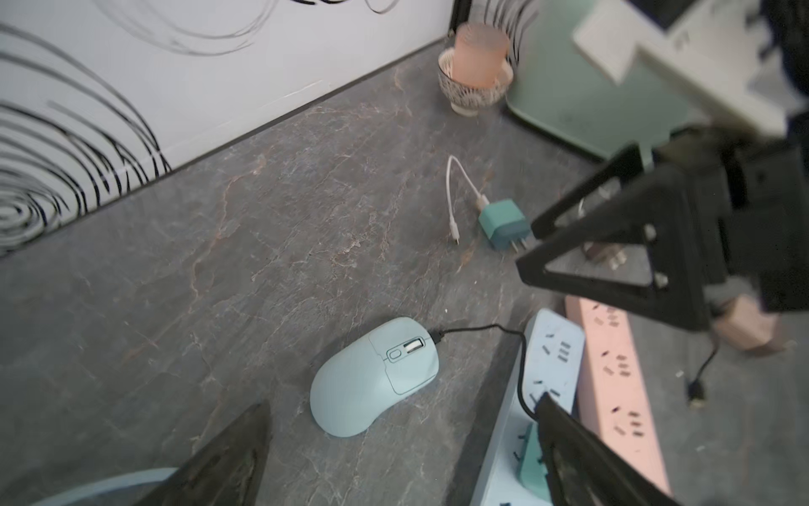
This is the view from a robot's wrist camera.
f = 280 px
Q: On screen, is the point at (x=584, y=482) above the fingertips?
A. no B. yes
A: A
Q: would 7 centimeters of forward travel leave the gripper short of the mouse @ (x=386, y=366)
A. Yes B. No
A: A
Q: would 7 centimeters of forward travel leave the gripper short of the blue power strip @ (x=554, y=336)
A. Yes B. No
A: A
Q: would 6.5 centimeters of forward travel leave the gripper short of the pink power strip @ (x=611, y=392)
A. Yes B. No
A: A
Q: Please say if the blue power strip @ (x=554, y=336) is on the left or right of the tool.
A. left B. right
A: B
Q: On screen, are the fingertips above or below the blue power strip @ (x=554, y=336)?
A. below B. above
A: A
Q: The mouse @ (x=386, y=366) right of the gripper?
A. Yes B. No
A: B
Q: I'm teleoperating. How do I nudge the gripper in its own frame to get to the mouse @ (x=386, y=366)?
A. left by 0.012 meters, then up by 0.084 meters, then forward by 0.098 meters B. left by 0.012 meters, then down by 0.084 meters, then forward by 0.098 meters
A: B
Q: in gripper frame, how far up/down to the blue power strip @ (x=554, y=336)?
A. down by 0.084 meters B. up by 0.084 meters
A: A
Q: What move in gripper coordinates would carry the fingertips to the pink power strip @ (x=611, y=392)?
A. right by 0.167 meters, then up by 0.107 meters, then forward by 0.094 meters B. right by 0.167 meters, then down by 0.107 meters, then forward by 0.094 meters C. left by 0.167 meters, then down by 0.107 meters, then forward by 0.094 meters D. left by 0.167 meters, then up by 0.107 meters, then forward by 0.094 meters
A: B
